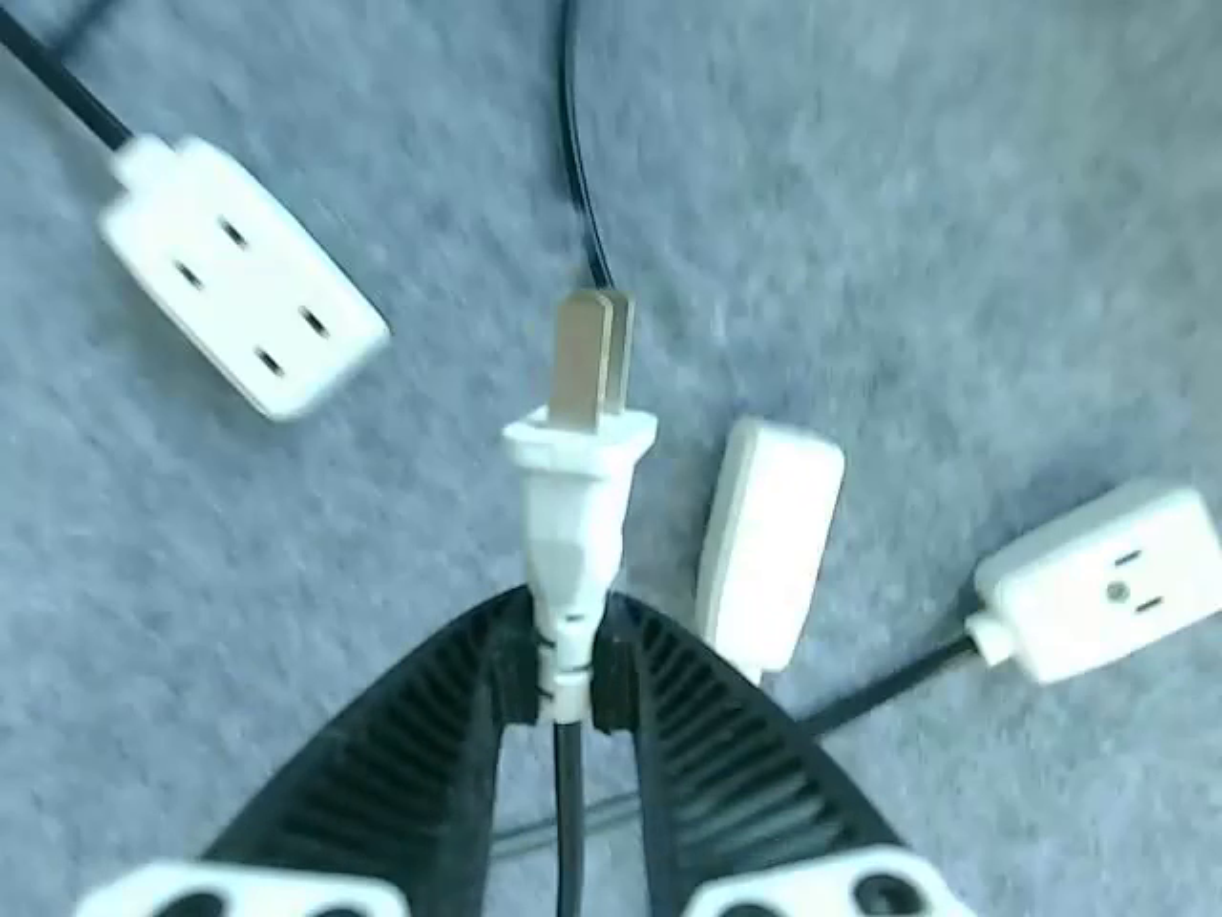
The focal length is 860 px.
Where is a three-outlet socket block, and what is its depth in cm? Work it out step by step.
Location: (245, 276)
Endpoints: (121, 148), (336, 381)
Size in the image = sqrt((336 - 121)^2 + (381 - 148)^2) = 317 px
Actual size ≈ 6.1 cm
Distance = focal length * actual size / size in the image = 860 * 6.1 / 317 = 16.5 cm
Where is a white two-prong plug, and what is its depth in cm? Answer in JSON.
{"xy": [573, 499], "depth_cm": 11.1}
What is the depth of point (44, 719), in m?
0.193
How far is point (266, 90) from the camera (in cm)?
18.7
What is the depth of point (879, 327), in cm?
20.4
